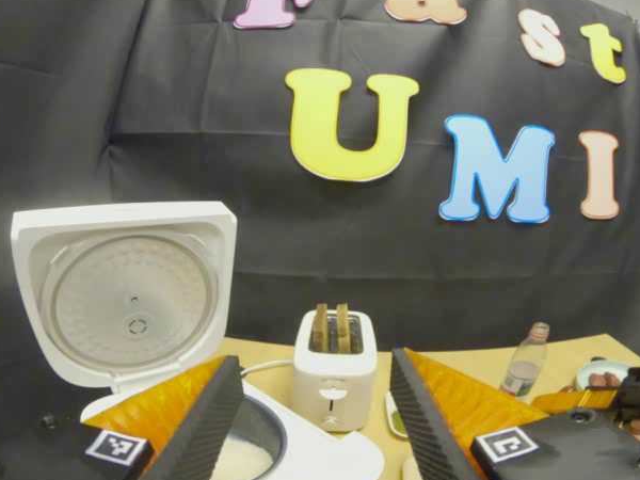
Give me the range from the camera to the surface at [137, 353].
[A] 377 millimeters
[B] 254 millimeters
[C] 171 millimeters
A
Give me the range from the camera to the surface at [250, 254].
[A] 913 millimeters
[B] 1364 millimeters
A
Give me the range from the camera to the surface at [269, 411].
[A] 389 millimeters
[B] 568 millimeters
A
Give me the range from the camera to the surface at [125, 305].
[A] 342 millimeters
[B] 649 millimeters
A
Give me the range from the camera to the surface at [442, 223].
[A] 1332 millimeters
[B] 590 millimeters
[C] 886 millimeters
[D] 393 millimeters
C
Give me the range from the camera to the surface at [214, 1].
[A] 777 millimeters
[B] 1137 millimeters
A
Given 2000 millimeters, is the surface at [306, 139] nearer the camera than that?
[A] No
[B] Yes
B
